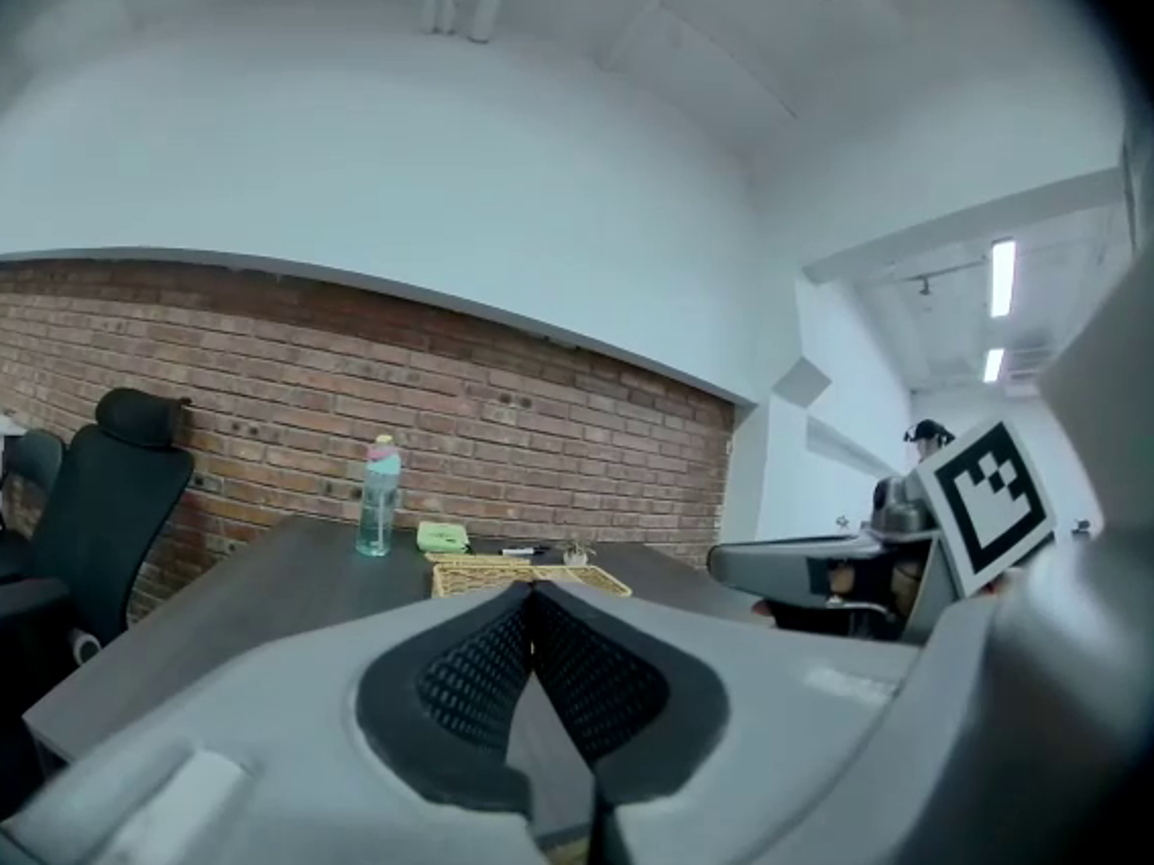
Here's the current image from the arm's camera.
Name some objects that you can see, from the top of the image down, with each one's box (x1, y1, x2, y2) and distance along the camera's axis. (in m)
clear water bottle: [356, 434, 401, 556], 0.635 m
wicker basket: [427, 554, 631, 596], 0.469 m

